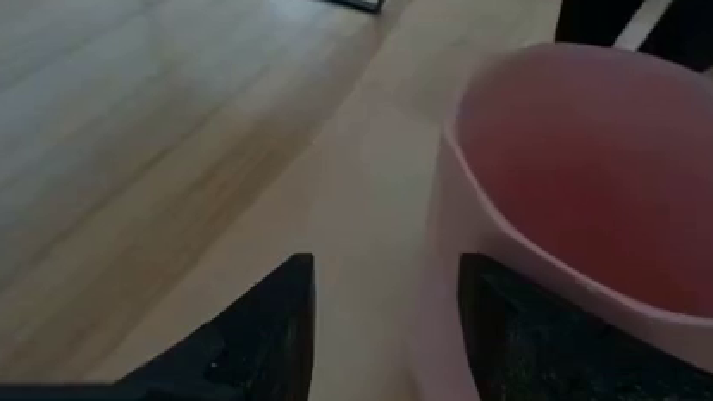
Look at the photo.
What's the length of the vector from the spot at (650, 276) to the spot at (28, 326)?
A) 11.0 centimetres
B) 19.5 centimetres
B) 19.5 centimetres
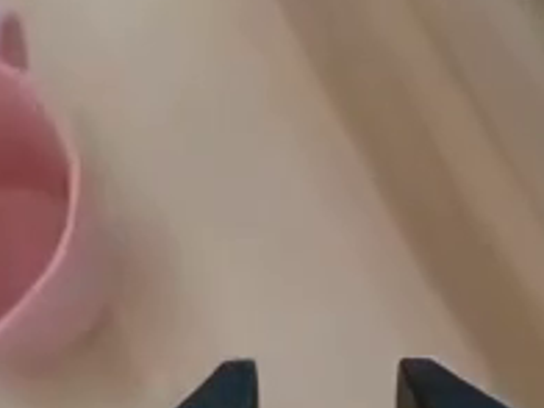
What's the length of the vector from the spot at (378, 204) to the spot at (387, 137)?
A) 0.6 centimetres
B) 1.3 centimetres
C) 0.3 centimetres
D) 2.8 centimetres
D) 2.8 centimetres
